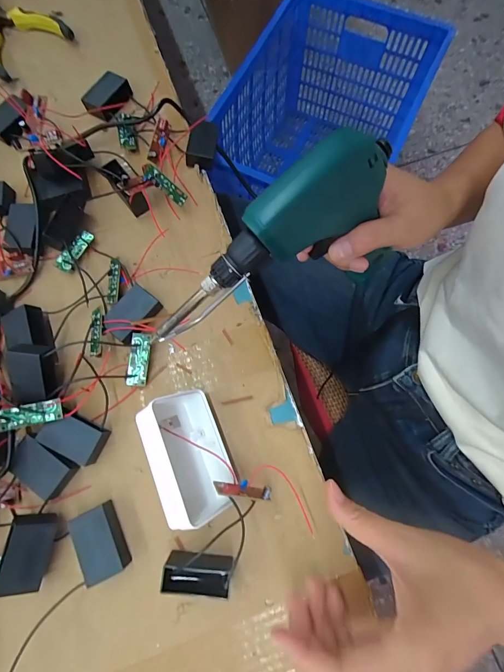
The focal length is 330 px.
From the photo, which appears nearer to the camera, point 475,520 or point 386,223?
point 386,223

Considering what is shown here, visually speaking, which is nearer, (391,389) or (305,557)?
(305,557)

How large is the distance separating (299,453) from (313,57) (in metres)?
1.301

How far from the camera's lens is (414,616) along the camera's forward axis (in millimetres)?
188

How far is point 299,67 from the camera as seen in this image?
110.1 centimetres

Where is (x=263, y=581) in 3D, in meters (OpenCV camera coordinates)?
(0.008, 0.186, 0.258)

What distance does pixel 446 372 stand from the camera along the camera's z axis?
291mm

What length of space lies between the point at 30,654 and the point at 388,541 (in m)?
0.263

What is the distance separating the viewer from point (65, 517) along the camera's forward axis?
0.269 metres

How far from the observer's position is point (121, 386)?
29.3 centimetres

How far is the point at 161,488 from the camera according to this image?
23.7 centimetres

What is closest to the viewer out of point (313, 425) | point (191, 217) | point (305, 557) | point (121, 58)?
point (305, 557)

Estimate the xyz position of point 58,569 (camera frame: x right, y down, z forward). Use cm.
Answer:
(-15.0, 18.0, 26.0)

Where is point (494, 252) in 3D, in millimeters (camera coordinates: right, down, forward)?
(167, -58, 231)

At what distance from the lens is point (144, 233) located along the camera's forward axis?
0.334 meters

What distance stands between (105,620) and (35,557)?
7.1cm

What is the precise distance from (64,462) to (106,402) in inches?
2.13

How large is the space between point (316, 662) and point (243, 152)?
1234 mm

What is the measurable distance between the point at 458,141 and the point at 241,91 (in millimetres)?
895

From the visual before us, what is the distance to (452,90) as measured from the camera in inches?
51.99

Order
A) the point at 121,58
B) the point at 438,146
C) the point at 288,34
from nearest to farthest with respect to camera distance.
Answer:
1. the point at 121,58
2. the point at 288,34
3. the point at 438,146

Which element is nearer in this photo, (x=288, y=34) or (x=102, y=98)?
(x=102, y=98)

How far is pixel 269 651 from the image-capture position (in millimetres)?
247
